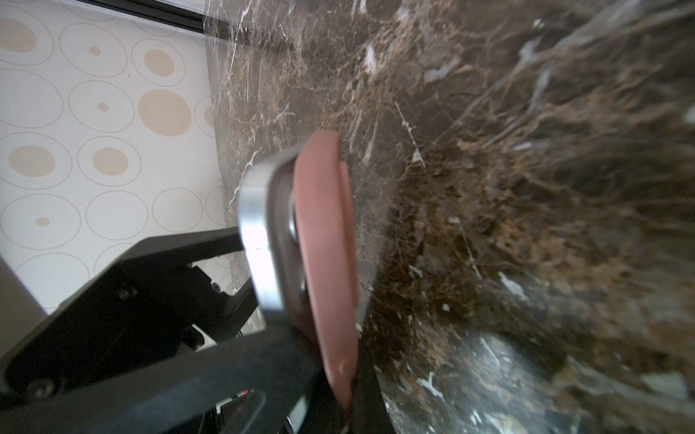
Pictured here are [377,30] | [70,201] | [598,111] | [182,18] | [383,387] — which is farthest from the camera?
[182,18]

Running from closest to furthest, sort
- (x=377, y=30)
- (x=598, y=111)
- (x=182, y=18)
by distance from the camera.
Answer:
(x=598, y=111) → (x=377, y=30) → (x=182, y=18)

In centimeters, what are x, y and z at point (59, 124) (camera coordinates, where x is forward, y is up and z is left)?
(49.8, 17.4, 59.2)

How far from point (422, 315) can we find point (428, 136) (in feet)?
0.26

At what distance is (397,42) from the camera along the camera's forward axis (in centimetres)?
11.3

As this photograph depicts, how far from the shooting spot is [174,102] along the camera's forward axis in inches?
23.94

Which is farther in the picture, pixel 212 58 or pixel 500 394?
pixel 212 58

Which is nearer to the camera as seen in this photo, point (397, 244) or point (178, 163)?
point (397, 244)

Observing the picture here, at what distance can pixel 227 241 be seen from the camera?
11.6 cm

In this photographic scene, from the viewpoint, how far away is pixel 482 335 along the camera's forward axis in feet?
0.31

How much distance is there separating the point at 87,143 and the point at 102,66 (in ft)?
0.54

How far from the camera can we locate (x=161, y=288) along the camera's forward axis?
117mm

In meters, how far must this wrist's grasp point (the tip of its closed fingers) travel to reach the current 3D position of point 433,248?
0.06

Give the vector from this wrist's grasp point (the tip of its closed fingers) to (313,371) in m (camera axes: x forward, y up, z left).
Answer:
(-0.028, 0.011, 0.008)

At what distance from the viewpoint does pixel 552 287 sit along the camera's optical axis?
0.07m

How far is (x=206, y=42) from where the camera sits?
568mm

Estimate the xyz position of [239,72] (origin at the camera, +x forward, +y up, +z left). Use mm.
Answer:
(350, 193, 156)

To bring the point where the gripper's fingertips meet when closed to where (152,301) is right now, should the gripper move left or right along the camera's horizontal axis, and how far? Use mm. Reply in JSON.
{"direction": "left", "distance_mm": 94}

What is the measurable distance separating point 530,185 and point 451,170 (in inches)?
1.09

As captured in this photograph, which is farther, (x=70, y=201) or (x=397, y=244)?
(x=70, y=201)

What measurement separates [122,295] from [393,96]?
15.0 centimetres

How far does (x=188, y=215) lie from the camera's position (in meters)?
0.62

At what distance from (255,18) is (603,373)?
366 mm

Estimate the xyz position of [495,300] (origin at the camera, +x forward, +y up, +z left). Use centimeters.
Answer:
(8.8, -2.9, -5.4)

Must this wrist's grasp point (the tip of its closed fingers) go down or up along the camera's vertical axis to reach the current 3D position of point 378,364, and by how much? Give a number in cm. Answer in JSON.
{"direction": "down", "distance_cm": 3.6}

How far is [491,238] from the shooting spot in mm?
87

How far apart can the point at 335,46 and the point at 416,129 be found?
87 mm
